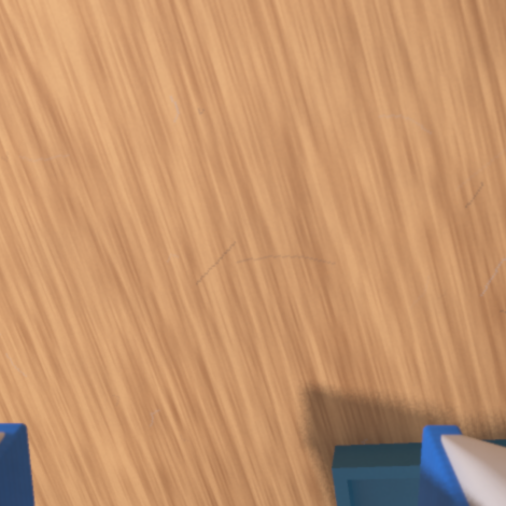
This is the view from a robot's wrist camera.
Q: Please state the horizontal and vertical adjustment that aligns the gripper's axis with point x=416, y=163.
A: right by 0.044 metres, up by 0.047 metres
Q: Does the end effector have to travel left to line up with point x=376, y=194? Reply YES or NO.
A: NO
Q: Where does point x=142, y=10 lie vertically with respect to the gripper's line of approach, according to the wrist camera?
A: up by 0.085 metres
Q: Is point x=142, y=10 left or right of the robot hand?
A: left
